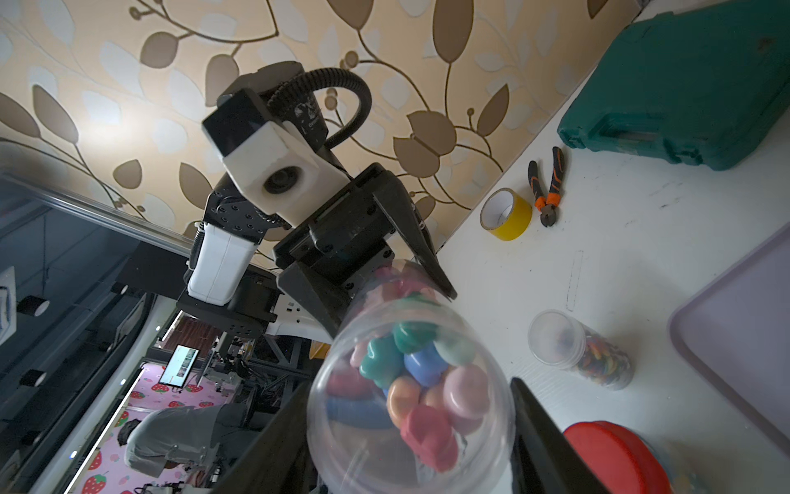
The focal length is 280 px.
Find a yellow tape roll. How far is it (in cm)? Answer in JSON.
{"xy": [508, 223], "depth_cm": 52.5}
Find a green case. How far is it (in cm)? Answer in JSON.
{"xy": [684, 95], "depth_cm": 33.3}
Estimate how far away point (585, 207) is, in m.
0.447
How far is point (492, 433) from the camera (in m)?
0.086
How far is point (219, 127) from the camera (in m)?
0.118
